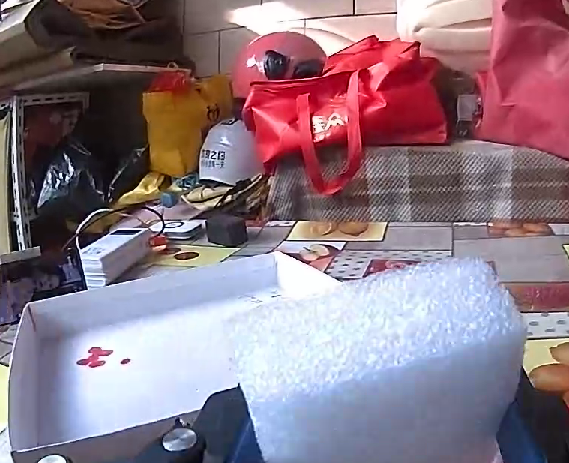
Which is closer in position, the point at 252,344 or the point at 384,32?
the point at 252,344

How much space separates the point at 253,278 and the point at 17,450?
1.166ft

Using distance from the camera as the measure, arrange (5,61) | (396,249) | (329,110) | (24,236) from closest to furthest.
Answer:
(396,249) < (329,110) < (5,61) < (24,236)

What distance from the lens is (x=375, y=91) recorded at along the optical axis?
2.682 feet

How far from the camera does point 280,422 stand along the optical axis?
0.278ft

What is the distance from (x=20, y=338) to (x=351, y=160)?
62.4 centimetres

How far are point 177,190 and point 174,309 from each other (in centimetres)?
71.5

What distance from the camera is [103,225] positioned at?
126.3 centimetres

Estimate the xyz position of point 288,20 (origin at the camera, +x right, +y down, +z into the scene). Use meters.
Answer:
(-0.008, -0.585, 1.206)

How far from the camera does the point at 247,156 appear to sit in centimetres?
108.8

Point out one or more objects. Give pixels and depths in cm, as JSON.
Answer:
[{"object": "foam block", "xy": [380, 377], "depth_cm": 8.0}]

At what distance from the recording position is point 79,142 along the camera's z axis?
1218 mm

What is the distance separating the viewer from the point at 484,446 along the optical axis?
0.317 ft

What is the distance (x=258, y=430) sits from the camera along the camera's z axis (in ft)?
0.288

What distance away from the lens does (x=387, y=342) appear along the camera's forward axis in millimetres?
83

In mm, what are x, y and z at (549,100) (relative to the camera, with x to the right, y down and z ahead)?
(446, -230, 681)

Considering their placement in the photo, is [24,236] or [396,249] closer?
[396,249]

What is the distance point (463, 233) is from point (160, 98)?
783 millimetres
